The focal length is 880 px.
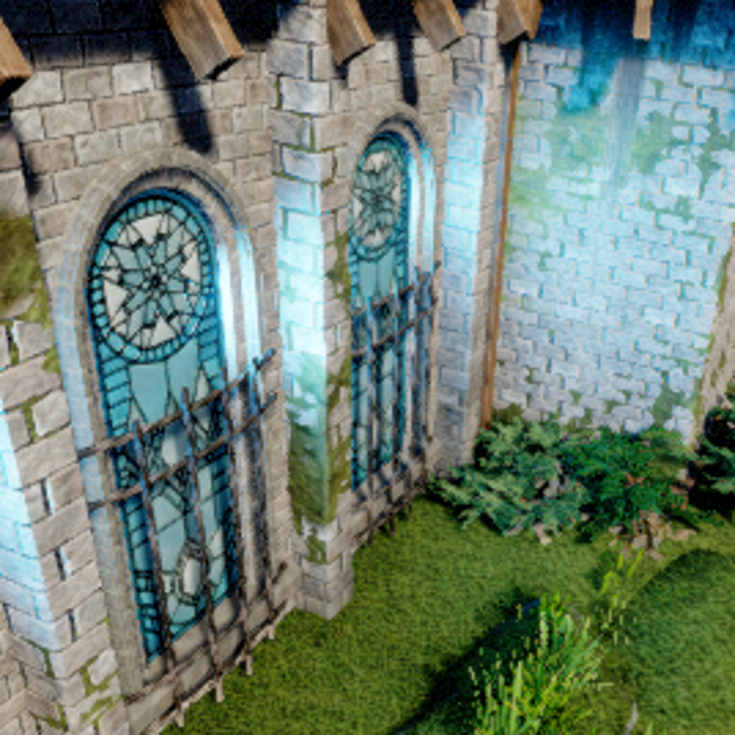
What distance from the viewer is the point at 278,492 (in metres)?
8.36

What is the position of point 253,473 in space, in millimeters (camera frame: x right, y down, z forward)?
(-958, 969, 7936)

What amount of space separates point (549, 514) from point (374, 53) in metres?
5.27

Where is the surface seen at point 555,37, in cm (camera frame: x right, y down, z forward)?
(212, -358, 991)

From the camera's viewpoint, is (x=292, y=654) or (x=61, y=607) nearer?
(x=61, y=607)

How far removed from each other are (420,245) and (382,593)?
3.77 meters

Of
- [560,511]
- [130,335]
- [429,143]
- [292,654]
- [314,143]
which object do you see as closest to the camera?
[130,335]

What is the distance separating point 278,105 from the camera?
7072mm

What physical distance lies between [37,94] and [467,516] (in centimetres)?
687

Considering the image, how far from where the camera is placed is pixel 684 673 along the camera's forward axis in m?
8.11

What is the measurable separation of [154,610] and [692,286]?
6752 mm

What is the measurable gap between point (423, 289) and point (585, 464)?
2.85m

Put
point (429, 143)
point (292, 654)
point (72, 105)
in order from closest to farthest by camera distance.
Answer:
1. point (72, 105)
2. point (292, 654)
3. point (429, 143)

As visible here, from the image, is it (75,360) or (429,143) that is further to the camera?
(429,143)

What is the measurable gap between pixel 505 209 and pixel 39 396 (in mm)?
6906

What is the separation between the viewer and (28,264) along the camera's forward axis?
504 centimetres

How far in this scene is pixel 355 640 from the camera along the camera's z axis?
8.60 meters

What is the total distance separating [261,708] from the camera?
25.6 feet

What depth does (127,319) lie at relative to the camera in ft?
21.1

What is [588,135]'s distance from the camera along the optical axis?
10060mm

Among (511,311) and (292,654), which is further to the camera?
(511,311)

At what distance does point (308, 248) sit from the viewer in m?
7.39

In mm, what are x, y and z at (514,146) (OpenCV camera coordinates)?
(1791, -2557, 10585)
